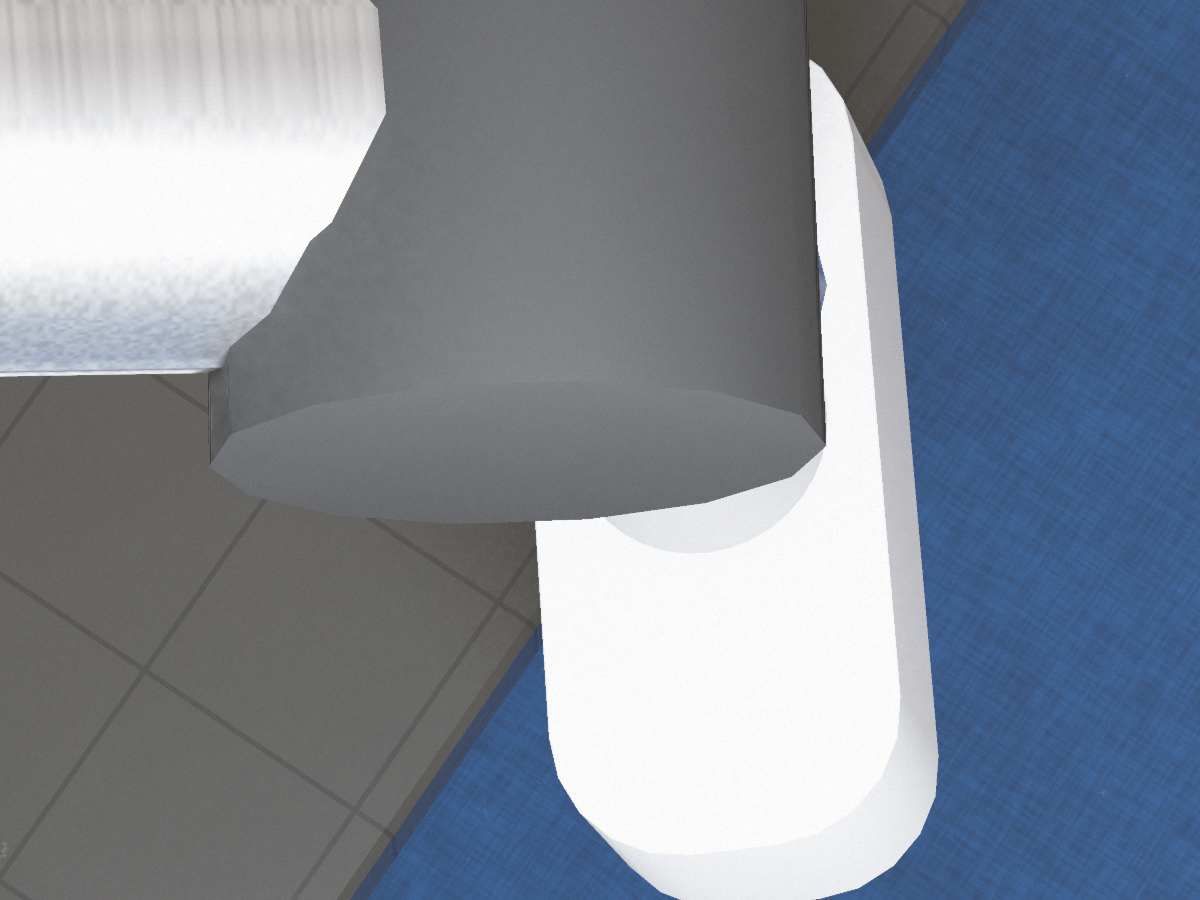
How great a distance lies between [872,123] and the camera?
1.138 meters

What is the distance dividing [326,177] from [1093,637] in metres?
1.188

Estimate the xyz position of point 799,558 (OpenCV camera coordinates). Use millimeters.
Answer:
(31, 17, 867)

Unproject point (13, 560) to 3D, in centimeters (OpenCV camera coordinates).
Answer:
(-11.8, 2.2, 111.4)

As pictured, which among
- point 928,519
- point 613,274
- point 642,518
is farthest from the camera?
point 928,519

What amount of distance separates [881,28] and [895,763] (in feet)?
1.028

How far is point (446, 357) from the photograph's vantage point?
0.699 metres

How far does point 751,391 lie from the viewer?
71.3cm

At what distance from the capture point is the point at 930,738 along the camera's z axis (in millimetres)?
887

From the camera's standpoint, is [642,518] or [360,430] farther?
[642,518]

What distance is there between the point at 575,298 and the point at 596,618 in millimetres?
176

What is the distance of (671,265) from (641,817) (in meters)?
0.172

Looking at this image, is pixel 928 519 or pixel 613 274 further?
pixel 928 519

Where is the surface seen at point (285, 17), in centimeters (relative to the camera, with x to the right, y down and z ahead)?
(-4.0, -5.5, 70.9)

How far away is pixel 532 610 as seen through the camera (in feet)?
3.652

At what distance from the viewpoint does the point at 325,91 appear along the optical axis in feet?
2.323

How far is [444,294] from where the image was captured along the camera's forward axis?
0.701 metres

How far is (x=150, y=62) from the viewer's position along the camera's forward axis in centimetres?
70.2

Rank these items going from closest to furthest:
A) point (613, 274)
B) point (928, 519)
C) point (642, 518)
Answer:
point (613, 274) → point (642, 518) → point (928, 519)

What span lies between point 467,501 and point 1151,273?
116.3 cm

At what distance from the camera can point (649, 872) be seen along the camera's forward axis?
0.880 meters

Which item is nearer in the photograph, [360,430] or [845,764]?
[360,430]

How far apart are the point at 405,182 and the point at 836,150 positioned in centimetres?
19.0
